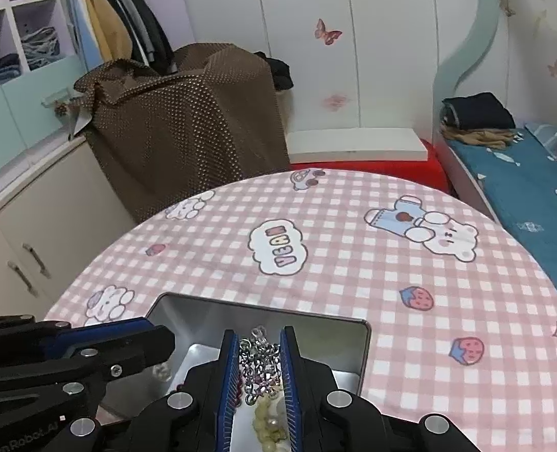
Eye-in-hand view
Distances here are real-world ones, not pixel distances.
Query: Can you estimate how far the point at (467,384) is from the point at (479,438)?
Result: 1.8 in
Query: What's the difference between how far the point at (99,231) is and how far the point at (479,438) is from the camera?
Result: 31.4 in
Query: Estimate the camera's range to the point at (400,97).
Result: 55.1 in
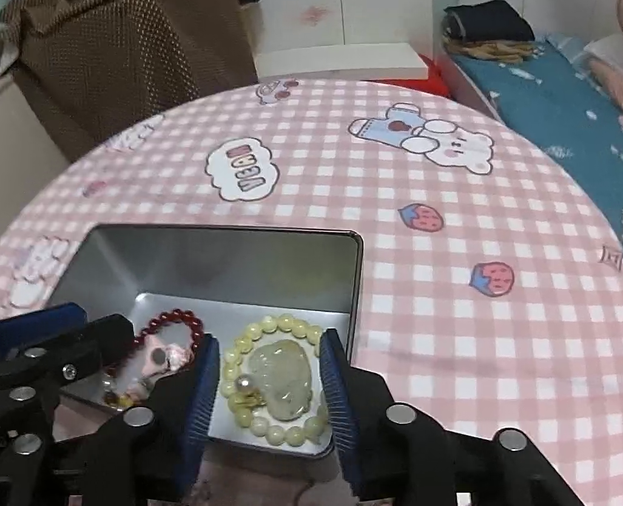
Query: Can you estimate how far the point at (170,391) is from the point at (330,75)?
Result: 52.6 in
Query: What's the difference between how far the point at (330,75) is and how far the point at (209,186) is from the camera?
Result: 36.7 in
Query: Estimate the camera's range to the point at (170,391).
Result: 3.4 in
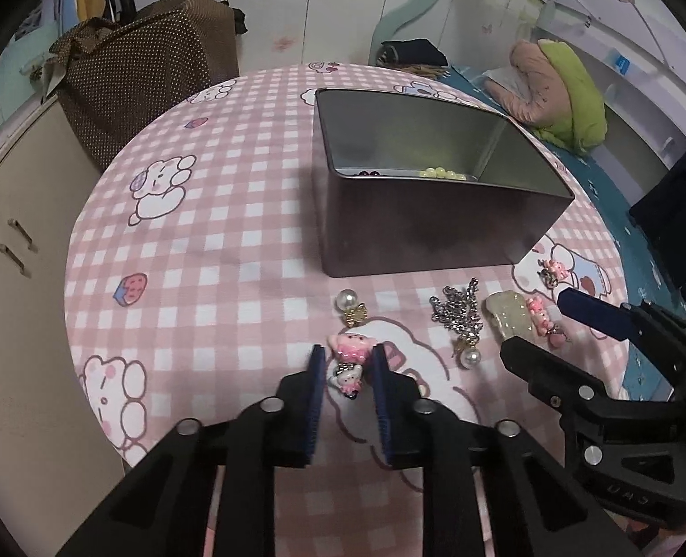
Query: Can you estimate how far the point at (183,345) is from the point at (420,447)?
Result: 4.8 in
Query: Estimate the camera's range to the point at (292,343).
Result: 5.2 in
